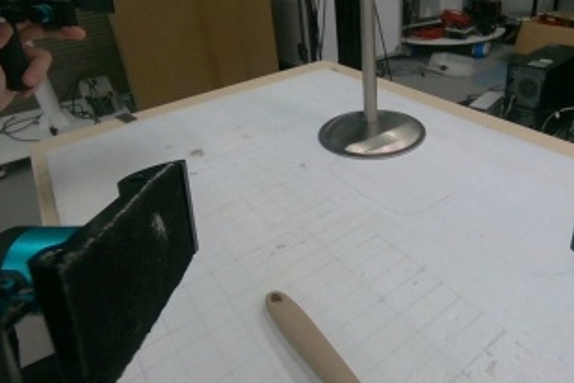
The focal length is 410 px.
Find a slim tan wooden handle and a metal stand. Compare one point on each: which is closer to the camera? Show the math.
Slim tan wooden handle: at (300, 331), depth ≈ 28.4 cm
Metal stand: at (370, 134), depth ≈ 54.5 cm
Depths: 28.4 < 54.5
Closer to the camera: slim tan wooden handle
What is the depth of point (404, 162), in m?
0.49
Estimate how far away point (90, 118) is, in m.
2.12
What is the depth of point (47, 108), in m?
2.02
